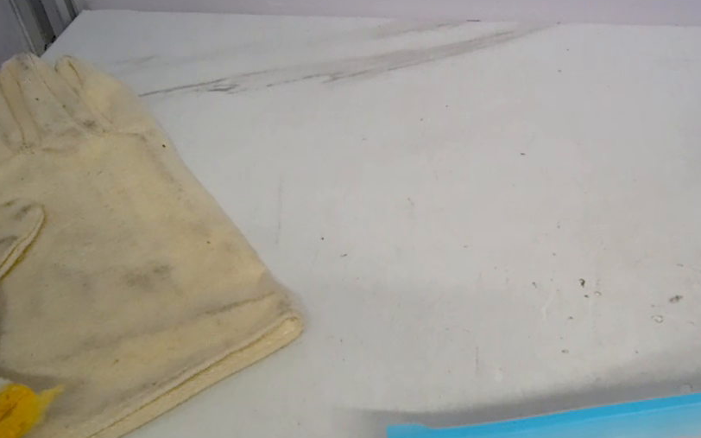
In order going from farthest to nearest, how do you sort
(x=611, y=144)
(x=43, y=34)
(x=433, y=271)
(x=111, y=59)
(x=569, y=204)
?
(x=43, y=34), (x=111, y=59), (x=611, y=144), (x=569, y=204), (x=433, y=271)

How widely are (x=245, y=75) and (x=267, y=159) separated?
80mm

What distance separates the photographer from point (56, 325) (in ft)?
0.720

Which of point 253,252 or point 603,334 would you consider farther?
point 253,252

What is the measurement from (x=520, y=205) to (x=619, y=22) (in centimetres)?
22.4

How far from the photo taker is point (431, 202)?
10.44 inches

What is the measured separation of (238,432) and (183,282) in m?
0.067

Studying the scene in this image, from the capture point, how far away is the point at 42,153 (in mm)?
293

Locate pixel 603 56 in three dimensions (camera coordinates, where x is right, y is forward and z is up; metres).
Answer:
(0.153, 0.355, 0.089)

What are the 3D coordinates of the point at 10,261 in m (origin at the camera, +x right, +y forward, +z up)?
(-0.133, 0.244, -0.018)

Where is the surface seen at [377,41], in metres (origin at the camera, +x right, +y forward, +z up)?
(0.019, 0.383, 0.100)

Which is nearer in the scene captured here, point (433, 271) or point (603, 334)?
point (603, 334)

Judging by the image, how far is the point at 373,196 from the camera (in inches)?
10.66

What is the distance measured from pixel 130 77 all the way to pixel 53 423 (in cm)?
22.5

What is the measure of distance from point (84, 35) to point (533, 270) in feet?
1.051

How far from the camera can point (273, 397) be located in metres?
0.195

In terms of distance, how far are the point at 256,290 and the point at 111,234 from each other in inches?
2.83

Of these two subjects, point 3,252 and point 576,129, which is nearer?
point 3,252

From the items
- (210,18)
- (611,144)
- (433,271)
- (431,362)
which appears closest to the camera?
(431,362)

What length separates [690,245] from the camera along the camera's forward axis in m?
0.234

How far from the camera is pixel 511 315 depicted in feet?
0.699

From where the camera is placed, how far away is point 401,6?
0.431 metres

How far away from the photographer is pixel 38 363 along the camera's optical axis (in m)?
0.207
